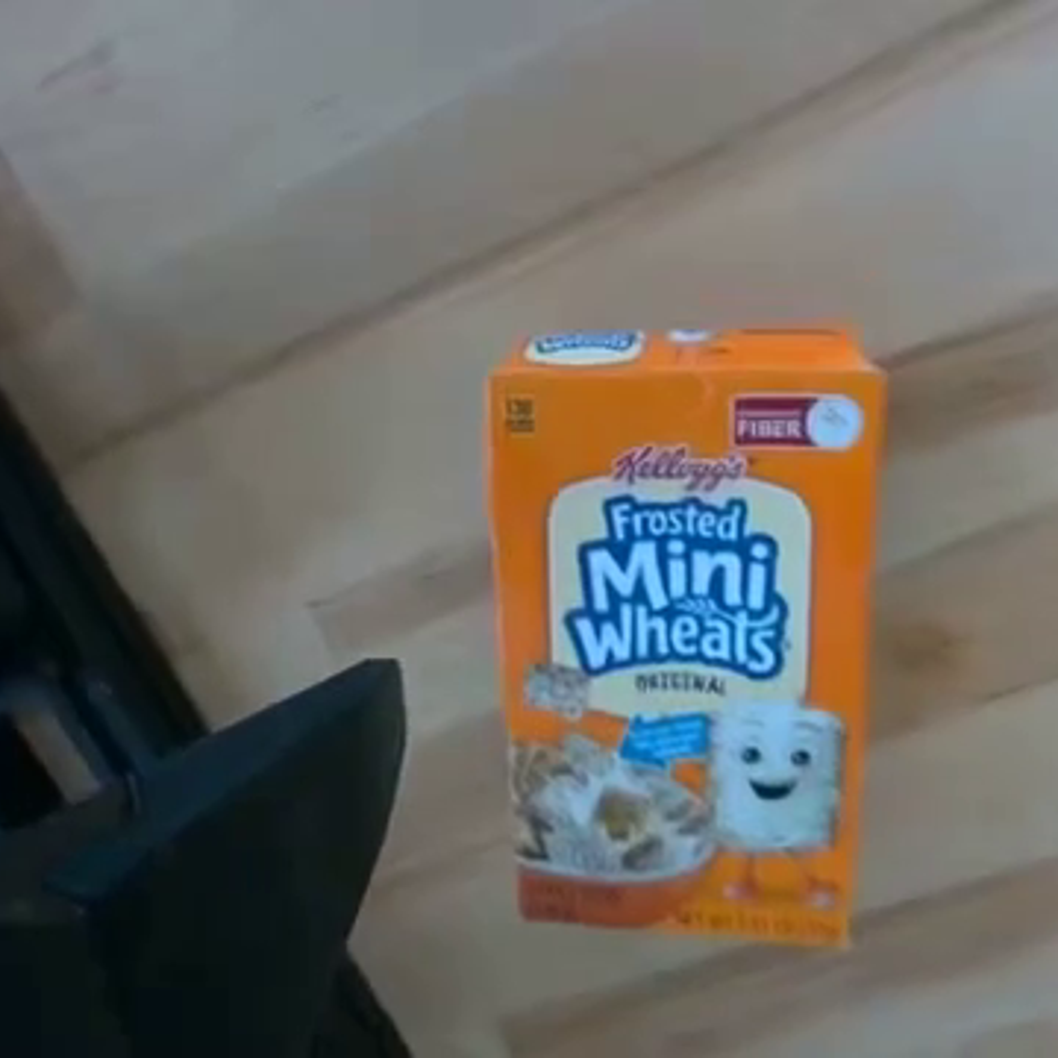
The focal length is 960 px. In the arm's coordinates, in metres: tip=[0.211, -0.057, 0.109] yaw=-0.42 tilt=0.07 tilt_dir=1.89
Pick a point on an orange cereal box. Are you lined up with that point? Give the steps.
Orange cereal box: at (683, 636)
Where the gripper would land: (736, 535)
Offset right in the image ~ -0.008 m
Offset up in the image ~ -0.020 m
Image right, in the arm's axes = (cos(yaw), sin(yaw)) = (cos(-0.42), sin(-0.42)) = (0.913, -0.408)
Image up, in the arm's axes = (-sin(yaw), cos(yaw)) = (0.408, 0.913)
Move = offset right * image right + offset up * image up = -0.008 * (0.913, -0.408) + (-0.020) * (0.408, 0.913) = (-0.015, -0.015) m
Goal = tip + move = (0.211, -0.057) + (-0.015, -0.015) = (0.196, -0.072) m
Distance to move = sqrt((-0.015)**2 + (-0.015)**2) = 0.021 m
Lined up (within 0.02 m)? 0.021 >= 0.02, so no
